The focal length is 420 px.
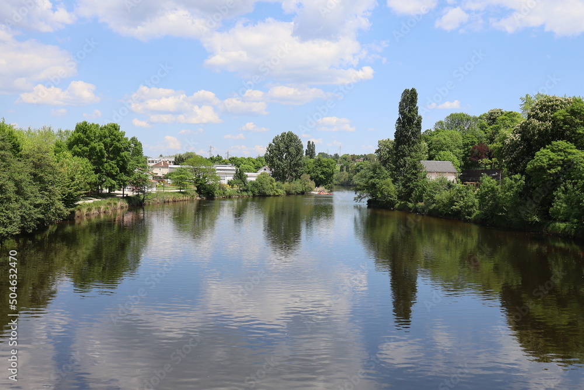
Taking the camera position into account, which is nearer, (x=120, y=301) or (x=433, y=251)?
(x=120, y=301)

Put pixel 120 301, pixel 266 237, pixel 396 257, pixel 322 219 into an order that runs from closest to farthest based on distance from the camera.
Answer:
pixel 120 301 → pixel 396 257 → pixel 266 237 → pixel 322 219

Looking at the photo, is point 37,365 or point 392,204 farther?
point 392,204

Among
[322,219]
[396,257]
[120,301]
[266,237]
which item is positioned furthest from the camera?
[322,219]

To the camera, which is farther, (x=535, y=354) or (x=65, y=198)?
(x=65, y=198)

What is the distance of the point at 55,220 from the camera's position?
4581cm

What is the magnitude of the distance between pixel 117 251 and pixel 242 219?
2542 centimetres

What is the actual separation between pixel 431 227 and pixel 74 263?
1543 inches

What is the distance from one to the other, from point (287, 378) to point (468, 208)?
48600 millimetres

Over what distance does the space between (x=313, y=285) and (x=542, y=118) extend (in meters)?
34.4

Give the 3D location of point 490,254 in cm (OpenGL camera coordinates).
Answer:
(1640, -488, -3438)

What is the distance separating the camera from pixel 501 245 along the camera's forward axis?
37938 millimetres

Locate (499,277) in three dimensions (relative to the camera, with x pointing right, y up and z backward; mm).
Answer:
(13453, -5336, -26922)

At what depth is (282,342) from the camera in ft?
53.5

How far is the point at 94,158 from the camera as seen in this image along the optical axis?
63.1 meters

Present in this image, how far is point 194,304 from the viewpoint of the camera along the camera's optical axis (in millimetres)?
20484

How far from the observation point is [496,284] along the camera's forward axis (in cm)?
2528

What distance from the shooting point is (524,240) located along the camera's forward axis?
4078cm

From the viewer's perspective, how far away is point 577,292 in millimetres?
23578

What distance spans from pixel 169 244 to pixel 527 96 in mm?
64934

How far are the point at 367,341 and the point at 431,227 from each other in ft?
124

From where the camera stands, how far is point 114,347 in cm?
1550

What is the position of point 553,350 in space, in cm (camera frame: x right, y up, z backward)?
(1016, -602, -1611)
